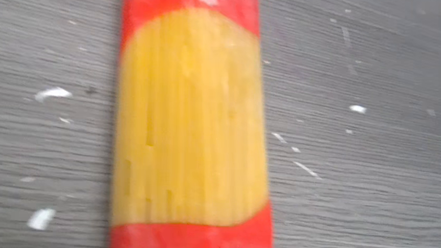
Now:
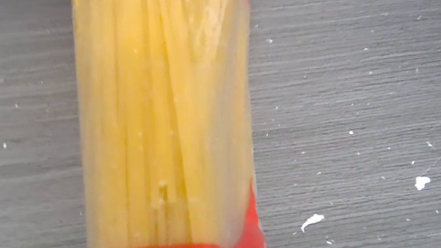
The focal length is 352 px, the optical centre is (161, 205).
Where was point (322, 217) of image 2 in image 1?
[68, 96]
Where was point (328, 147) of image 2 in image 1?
[105, 31]
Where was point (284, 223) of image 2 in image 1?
[21, 87]
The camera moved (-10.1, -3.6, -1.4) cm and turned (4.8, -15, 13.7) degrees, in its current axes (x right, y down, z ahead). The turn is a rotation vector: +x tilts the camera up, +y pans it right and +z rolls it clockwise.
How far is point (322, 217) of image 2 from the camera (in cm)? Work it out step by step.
Same point in image 1: (68, 96)
Lens distortion: small, but non-square pixels can throw off triangulation
Depth ~ 20.4 cm
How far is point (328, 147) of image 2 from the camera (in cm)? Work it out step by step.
Same point in image 1: (105, 31)
Lens distortion: small, but non-square pixels can throw off triangulation
Depth ~ 22.0 cm
